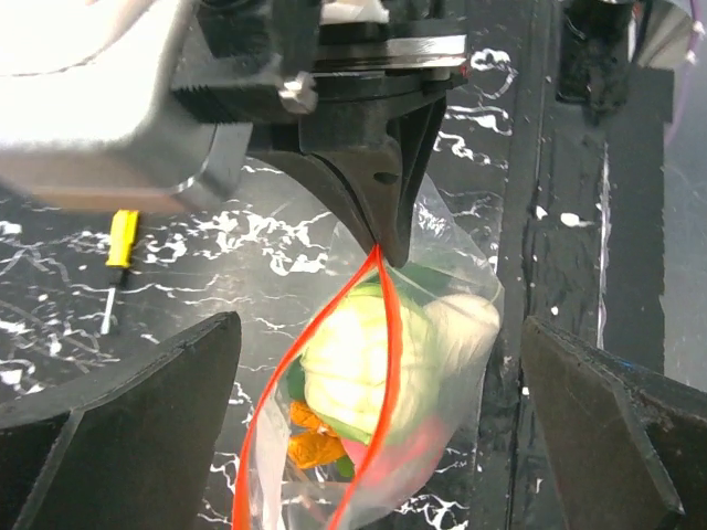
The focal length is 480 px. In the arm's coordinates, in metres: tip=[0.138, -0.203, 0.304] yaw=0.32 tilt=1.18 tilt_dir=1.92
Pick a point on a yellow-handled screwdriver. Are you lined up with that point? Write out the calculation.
Yellow-handled screwdriver: pixel (123, 234)
Where the gripper would land, going straight down: (405, 386)
Gap right in the image ~ -0.281 m
Gap up in the image ~ 0.148 m
Image right, in the arm's axes = (cos(yaw), sin(yaw)) = (cos(0.32), sin(0.32)) = (0.949, 0.315)
Image up, in the arm's axes = (-sin(yaw), cos(yaw)) = (-0.315, 0.949)
Move = gap right * image right + gap up * image up = -0.281 * (0.949, 0.315) + 0.148 * (-0.315, 0.949) = (-0.313, 0.052) m
Target = tip + move = (0.138, -0.203) + (-0.313, 0.052) = (-0.175, -0.151) m
Length of the move = sqrt((-0.313)**2 + 0.052**2) = 0.317 m
Lined up (within 0.02 m)? 0.317 >= 0.02, so no
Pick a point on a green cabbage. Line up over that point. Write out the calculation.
Green cabbage: pixel (344, 359)
Where the gripper would land, going straight down: (405, 386)
Gap right in the image ~ -0.028 m
Gap up in the image ~ 0.003 m
Image right, in the arm's axes = (cos(yaw), sin(yaw)) = (cos(0.32), sin(0.32)) = (0.949, 0.315)
Image up, in the arm's axes = (-sin(yaw), cos(yaw)) = (-0.315, 0.949)
Move = gap right * image right + gap up * image up = -0.028 * (0.949, 0.315) + 0.003 * (-0.315, 0.949) = (-0.028, -0.006) m
Target = tip + move = (0.138, -0.203) + (-0.028, -0.006) = (0.110, -0.209) m
Length of the move = sqrt((-0.028)**2 + (-0.006)**2) = 0.029 m
Lined up to begin with (within 0.02 m)? 0.029 >= 0.02, so no
